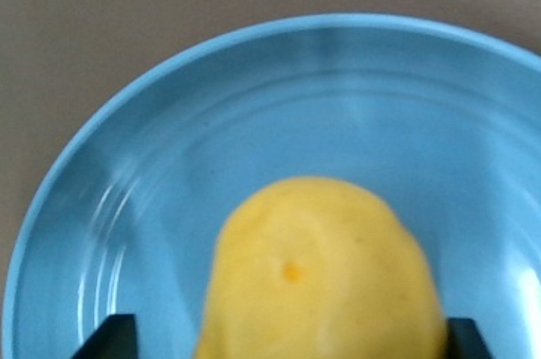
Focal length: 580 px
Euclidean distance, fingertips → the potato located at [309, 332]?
Something like 1.8 in.
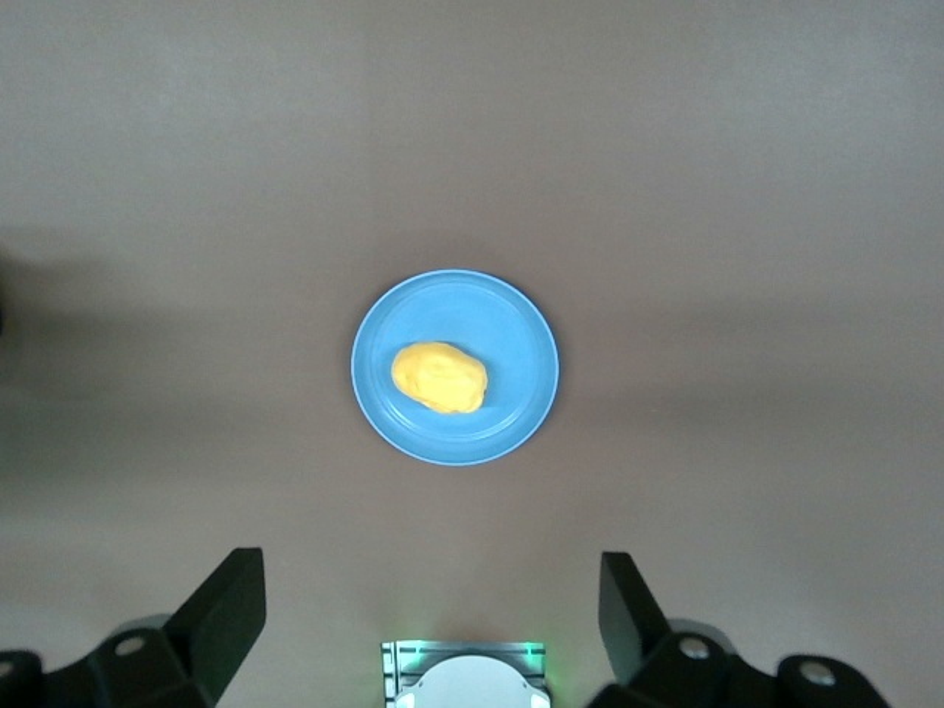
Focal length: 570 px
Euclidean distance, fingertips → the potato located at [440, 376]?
Something like 14.1 in.
